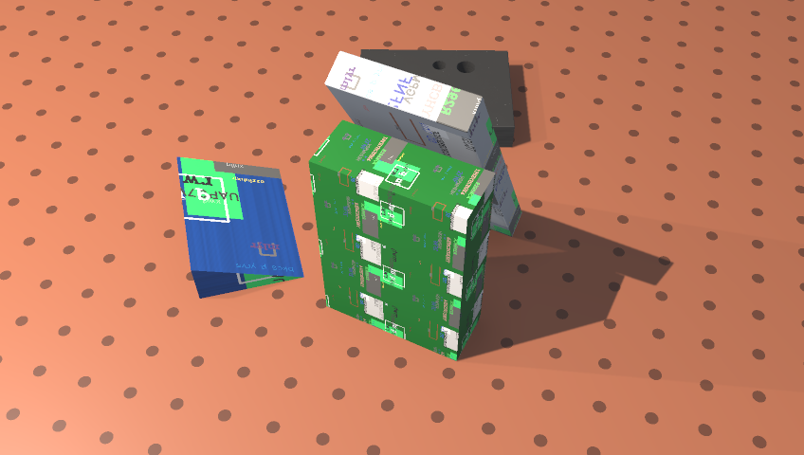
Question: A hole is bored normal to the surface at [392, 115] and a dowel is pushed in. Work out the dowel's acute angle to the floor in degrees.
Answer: 28

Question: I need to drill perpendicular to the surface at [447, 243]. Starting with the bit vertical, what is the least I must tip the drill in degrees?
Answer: 90

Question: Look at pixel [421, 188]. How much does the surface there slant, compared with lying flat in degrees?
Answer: 0

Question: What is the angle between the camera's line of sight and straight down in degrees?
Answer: 41

